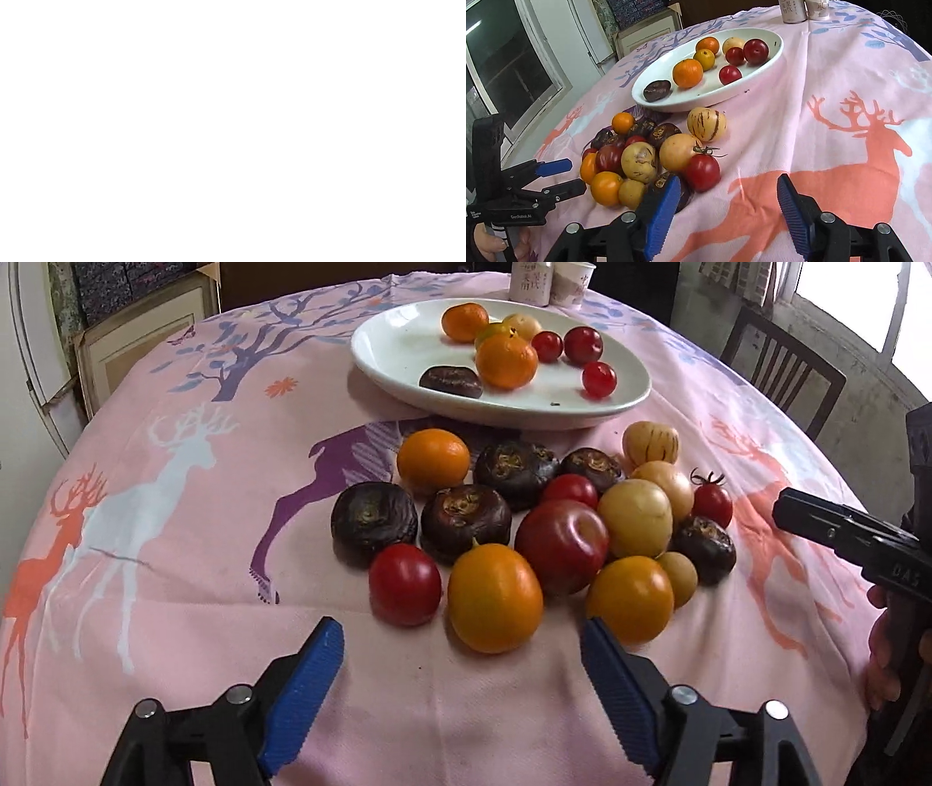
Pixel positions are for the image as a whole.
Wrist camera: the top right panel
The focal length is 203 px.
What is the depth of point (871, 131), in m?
0.153
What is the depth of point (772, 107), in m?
0.222
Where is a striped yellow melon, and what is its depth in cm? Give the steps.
Position in the image: (706, 123)
Edge pixels: (686, 122), (725, 129)
Apparent size = sqrt((725 - 686)**2 + (129 - 122)**2) = 40 px
True size ~ 4.0 cm
Distance = focal length * true size / apparent size = 203 * 4.0 / 40 = 20.3 cm
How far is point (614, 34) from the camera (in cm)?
142.6
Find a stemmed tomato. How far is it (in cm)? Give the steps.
Position in the image: (702, 172)
Edge pixels: (691, 156), (713, 187)
Apparent size = sqrt((713 - 691)**2 + (187 - 156)**2) = 38 px
True size ~ 3.0 cm
Distance = focal length * true size / apparent size = 203 * 3.0 / 38 = 16.0 cm
